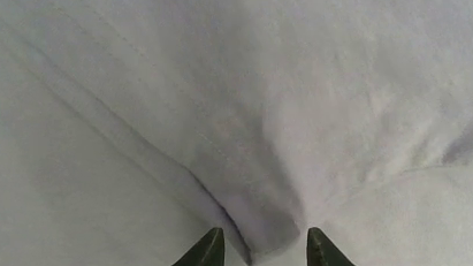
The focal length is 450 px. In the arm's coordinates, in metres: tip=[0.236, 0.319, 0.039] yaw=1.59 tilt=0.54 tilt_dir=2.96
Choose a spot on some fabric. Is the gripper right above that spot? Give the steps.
Fabric: pixel (395, 75)
Where the gripper would land: (258, 213)
Offset right in the image ~ 0.049 m
Offset up in the image ~ 0.049 m
Image right, in the arm's axes = (cos(yaw), sin(yaw)) = (cos(1.59), sin(1.59)) = (-0.019, 1.000)
Image up, in the arm's axes = (-sin(yaw), cos(yaw)) = (-1.000, -0.019)
Move = offset right * image right + offset up * image up = 0.049 * (-0.019, 1.000) + 0.049 * (-1.000, -0.019) = (-0.050, 0.048) m
Goal = tip + move = (0.236, 0.319) + (-0.050, 0.048) = (0.186, 0.367) m
Length of the move = sqrt((-0.050)**2 + 0.048**2) = 0.069 m
Lined up (within 0.02 m)? 0.069 >= 0.02, so no
